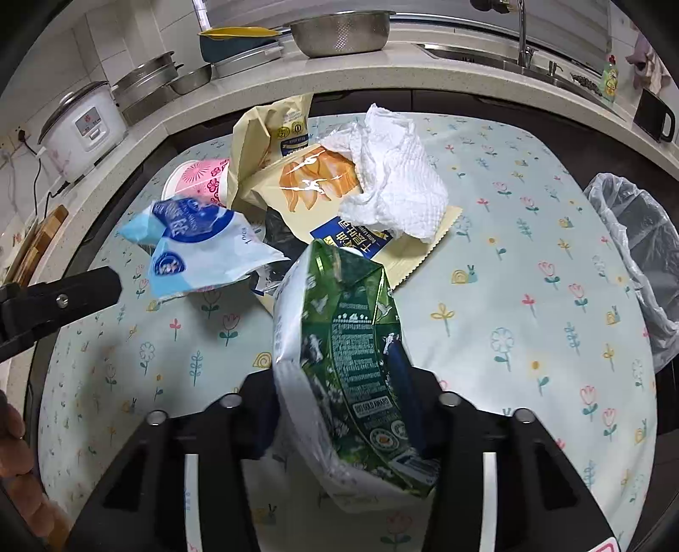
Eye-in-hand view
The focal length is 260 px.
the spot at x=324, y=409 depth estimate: 87 millimetres
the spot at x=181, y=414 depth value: 137 millimetres
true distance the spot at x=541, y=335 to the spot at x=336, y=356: 132 millimetres
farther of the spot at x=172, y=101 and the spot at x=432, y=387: the spot at x=172, y=101
